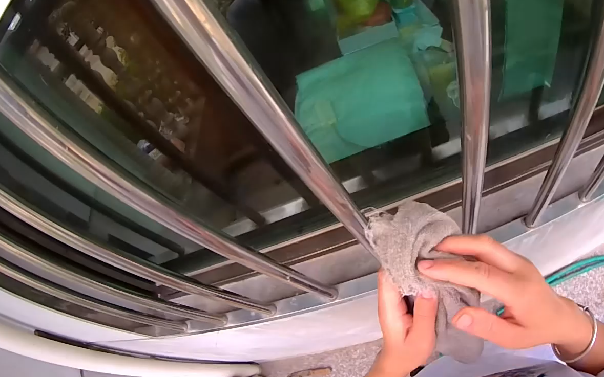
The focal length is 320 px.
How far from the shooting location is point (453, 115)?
94.0 cm

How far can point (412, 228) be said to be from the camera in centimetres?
23.3

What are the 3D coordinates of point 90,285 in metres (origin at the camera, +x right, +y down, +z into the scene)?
(-0.581, 0.255, 0.679)

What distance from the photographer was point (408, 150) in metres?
0.601

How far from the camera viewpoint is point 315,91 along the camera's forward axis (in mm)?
1187

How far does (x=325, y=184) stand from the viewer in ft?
0.741

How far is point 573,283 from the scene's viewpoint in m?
1.024

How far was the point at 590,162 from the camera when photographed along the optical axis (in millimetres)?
447

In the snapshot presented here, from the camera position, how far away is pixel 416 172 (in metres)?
0.602

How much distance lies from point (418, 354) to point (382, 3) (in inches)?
82.33

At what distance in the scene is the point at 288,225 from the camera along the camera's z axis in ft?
2.235

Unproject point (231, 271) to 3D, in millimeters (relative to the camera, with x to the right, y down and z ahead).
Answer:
(-159, 181, 667)

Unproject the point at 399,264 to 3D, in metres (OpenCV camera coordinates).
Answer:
(0.074, 0.059, 0.231)
